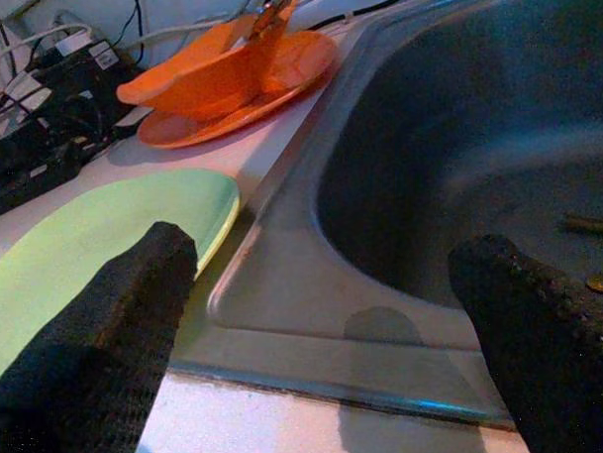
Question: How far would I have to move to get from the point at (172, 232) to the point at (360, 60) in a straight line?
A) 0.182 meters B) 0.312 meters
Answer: B

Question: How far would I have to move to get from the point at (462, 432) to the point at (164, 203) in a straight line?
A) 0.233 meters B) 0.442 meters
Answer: A

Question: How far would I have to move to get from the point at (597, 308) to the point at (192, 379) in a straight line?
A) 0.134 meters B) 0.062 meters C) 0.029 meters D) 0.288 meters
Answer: A

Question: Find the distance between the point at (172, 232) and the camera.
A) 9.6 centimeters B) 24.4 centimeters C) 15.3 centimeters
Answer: A

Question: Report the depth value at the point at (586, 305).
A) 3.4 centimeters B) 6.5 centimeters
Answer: B

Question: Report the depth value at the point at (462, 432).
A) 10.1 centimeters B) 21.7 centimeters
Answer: A

